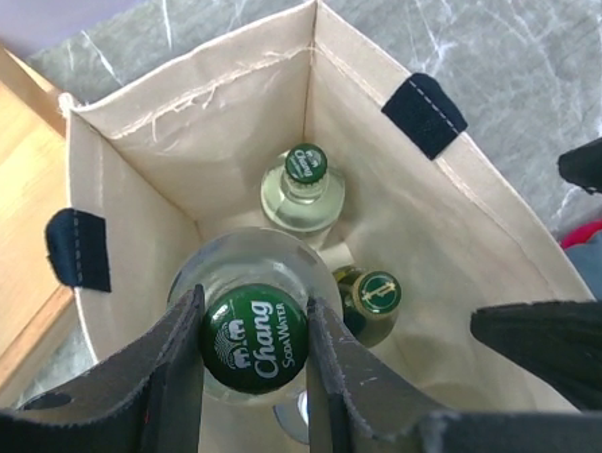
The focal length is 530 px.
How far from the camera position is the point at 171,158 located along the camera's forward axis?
0.32 meters

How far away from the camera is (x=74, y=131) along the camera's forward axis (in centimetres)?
25.2

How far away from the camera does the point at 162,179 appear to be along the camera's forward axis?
360 mm

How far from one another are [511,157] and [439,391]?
0.806 ft

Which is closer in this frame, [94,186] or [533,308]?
[533,308]

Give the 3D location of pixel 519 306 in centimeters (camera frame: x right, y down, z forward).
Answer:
(7.0, 2.6, 17.0)

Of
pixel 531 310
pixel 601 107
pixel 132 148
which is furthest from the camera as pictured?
pixel 601 107

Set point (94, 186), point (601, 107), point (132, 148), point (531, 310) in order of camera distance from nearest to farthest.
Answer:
point (531, 310) → point (94, 186) → point (132, 148) → point (601, 107)

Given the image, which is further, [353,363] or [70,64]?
[70,64]

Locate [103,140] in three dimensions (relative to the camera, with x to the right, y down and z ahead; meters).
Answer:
(-0.104, -0.045, 0.275)

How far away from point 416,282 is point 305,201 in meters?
0.11

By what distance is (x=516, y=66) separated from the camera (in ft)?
1.80

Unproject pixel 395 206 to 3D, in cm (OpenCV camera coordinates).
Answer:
(6.3, -1.3, 35.5)

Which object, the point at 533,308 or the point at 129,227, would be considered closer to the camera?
the point at 533,308

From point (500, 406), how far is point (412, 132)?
18.8cm

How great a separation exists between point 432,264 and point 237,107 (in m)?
0.17

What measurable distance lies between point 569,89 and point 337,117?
1.108 ft

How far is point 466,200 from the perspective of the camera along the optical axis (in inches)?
10.79

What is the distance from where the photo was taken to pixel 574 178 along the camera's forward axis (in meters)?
0.23

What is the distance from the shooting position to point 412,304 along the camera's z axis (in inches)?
16.63

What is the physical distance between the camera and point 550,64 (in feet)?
1.81

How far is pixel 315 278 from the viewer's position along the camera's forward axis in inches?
6.85

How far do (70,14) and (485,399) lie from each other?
510 millimetres
